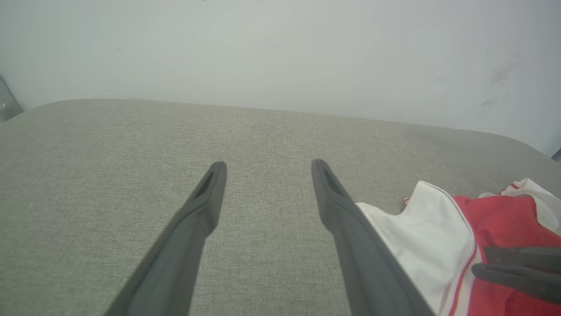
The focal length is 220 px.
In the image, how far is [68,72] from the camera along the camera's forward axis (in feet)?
1.71

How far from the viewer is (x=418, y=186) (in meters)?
0.22

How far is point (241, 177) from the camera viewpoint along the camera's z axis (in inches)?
9.93

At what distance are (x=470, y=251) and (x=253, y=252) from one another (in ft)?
0.57

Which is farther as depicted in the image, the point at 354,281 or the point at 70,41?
the point at 70,41

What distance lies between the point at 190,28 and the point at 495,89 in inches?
34.55

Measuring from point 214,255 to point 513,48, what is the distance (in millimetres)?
877

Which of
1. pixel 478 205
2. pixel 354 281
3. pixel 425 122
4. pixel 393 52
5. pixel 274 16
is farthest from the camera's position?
pixel 425 122

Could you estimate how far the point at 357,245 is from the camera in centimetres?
6.3

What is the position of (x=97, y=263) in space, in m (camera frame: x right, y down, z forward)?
(-0.144, 0.089, 0.164)

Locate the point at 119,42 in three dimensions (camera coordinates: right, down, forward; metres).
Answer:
(-0.372, -0.256, 0.489)

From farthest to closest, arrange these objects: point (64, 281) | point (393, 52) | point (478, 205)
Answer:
1. point (393, 52)
2. point (478, 205)
3. point (64, 281)

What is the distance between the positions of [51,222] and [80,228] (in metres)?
0.03

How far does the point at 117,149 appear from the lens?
270mm

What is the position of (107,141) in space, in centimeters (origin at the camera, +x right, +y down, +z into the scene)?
(-22.8, -1.3, 28.2)

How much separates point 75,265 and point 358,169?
30.6cm

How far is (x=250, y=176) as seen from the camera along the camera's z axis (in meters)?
0.26

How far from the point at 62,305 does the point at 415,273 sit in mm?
262

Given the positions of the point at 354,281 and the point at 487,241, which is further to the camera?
the point at 487,241

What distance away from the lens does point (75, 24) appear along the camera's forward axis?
1.508 ft

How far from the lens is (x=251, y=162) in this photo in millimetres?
277

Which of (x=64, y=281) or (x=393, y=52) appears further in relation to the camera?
(x=393, y=52)

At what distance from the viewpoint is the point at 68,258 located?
0.538 feet
